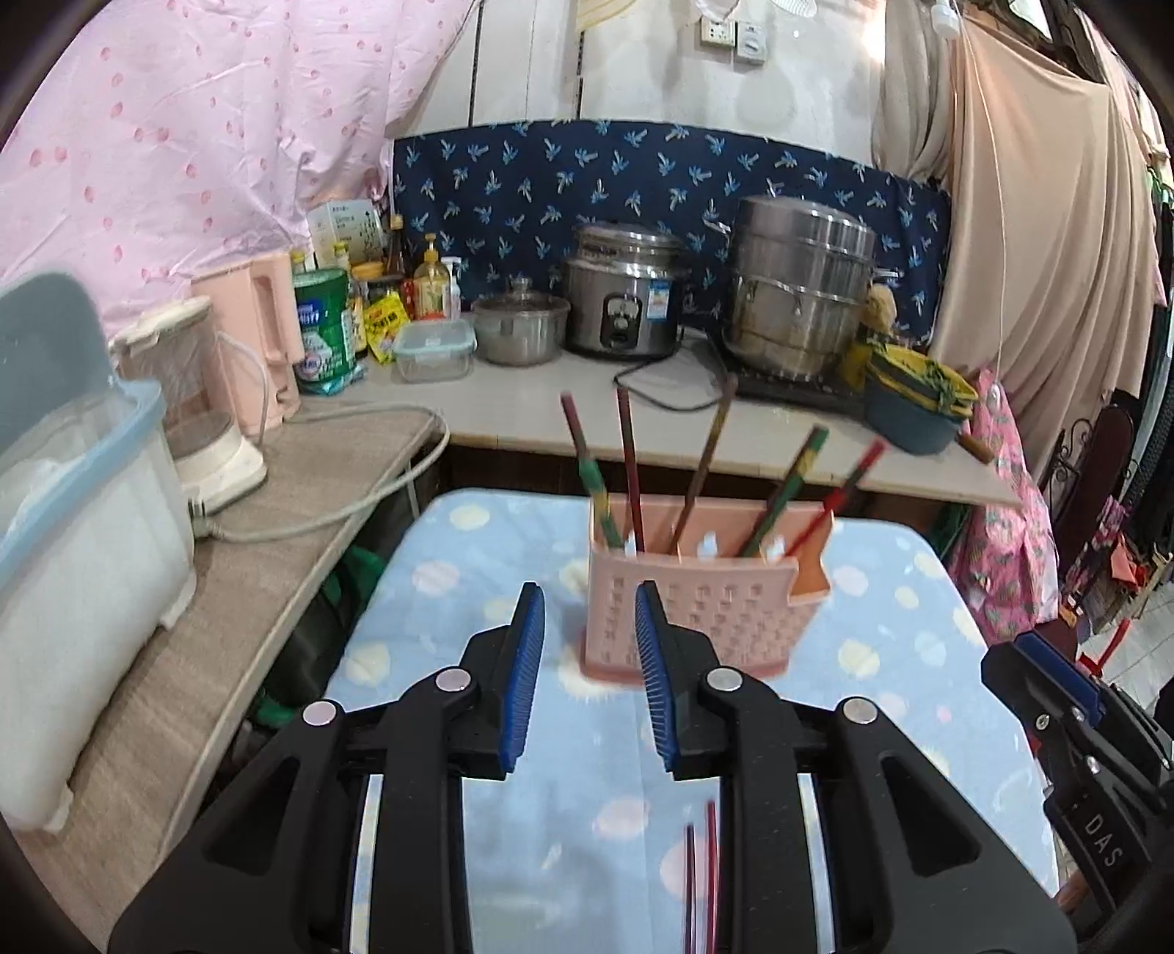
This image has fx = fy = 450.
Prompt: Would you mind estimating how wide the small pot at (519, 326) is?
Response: 0.173 metres

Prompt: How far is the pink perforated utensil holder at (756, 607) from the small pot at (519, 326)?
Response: 0.647 metres

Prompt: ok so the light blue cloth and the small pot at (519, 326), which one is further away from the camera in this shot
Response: the small pot

